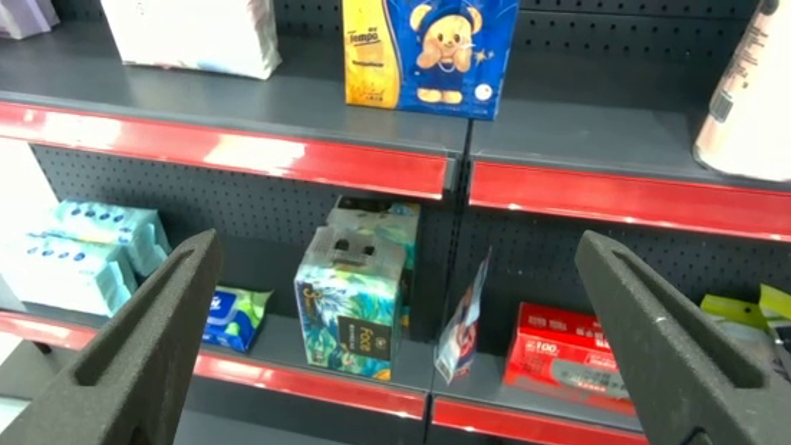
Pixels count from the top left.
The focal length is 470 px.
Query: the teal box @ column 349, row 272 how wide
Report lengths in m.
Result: Close to 0.137 m.
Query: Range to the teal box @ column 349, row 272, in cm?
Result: 61.6 cm.
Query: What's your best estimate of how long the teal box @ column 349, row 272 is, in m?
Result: It comes to about 0.212 m.
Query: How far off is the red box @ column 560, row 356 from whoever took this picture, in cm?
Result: It's roughly 64.8 cm from the lens.
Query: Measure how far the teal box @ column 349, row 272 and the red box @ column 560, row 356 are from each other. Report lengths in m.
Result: Best guess: 0.312 m.
